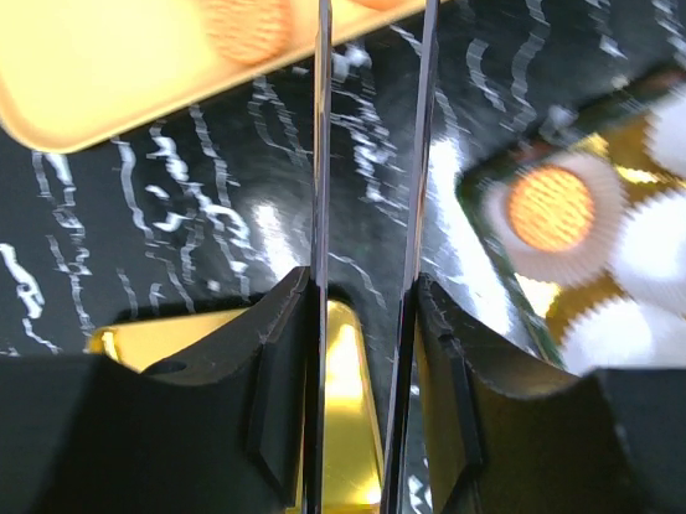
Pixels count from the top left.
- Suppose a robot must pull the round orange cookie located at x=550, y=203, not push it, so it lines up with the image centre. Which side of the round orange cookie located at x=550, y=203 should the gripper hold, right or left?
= left
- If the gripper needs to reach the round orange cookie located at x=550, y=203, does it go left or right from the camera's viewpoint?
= right
